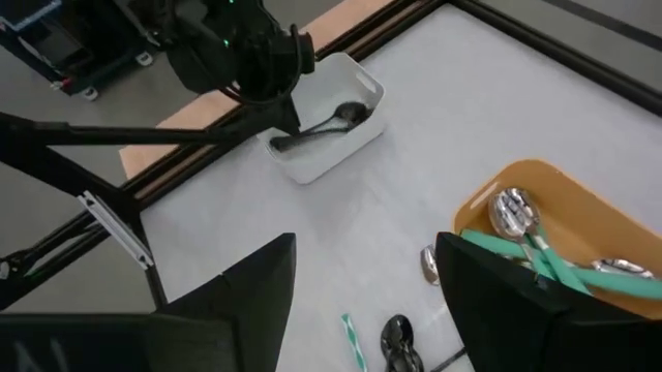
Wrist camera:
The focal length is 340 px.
the teal handle at <635, 285> distance (gripper tips): 15 inches.
fingertip-to-teal-striped handle at <350, 331> distance: 14 inches.
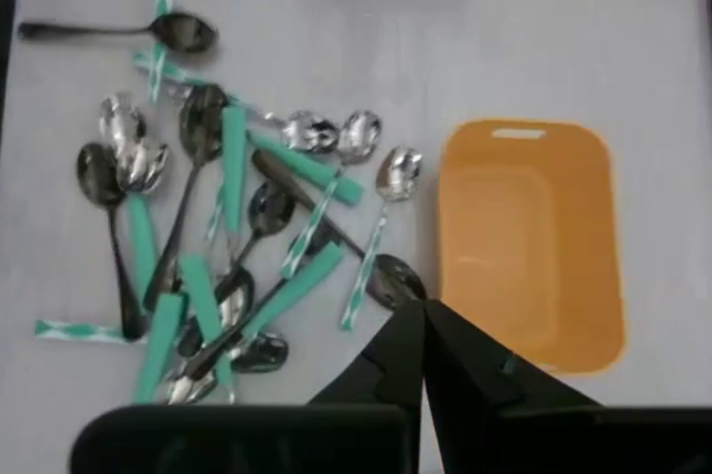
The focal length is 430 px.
the teal-and-white patterned handle at <356, 298> distance (gripper tips): 11 inches.
fingertip-to-dark spoon at <187, 35> distance: 16 inches.
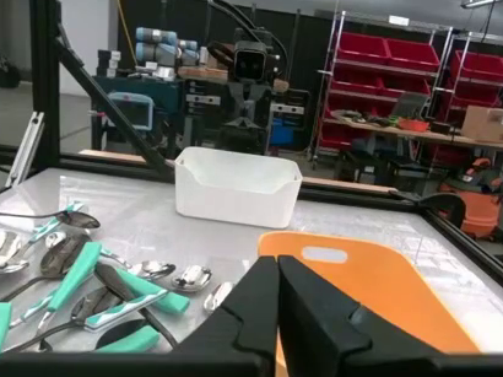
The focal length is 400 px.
the solid teal-handled utensil at <82, 267> distance (gripper tips): 13 inches.
